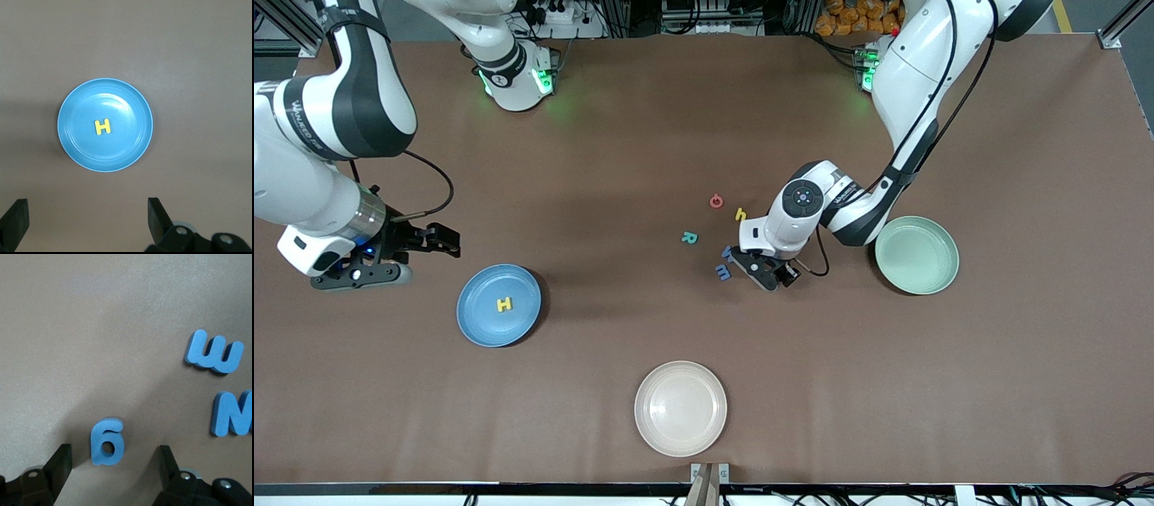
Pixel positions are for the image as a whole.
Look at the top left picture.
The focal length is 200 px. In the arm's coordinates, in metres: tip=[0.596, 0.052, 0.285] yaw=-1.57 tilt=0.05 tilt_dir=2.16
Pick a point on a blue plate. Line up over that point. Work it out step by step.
Blue plate: pixel (80, 148)
Going straight down, the gripper lands at: (100, 135)
Offset right in the picture ≈ -0.046 m
Offset up in the picture ≈ -0.026 m
Picture right, in the arm's axes = (cos(yaw), sin(yaw)) = (cos(-1.57), sin(-1.57)) = (0.001, -1.000)
Picture up, in the arm's axes = (-sin(yaw), cos(yaw)) = (1.000, 0.001)
Move = offset right × picture right + offset up × picture up = -0.046 × (0.001, -1.000) + (-0.026) × (1.000, 0.001) = (-0.026, 0.046) m
Goal = tip + move = (0.596, 0.052) + (-0.026, 0.046) = (0.570, 0.098) m
Distance to move = √((-0.026)² + 0.046²) = 0.053 m
Lined up before moving (within 0.02 m)? 0.053 ≥ 0.02, so no
